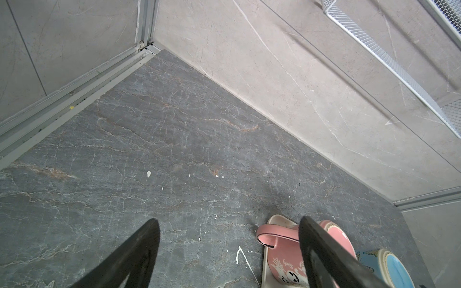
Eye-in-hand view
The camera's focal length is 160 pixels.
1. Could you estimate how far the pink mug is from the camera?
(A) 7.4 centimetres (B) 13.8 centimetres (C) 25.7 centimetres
C
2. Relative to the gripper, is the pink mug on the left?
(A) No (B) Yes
A
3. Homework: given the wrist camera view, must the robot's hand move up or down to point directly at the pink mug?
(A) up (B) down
B
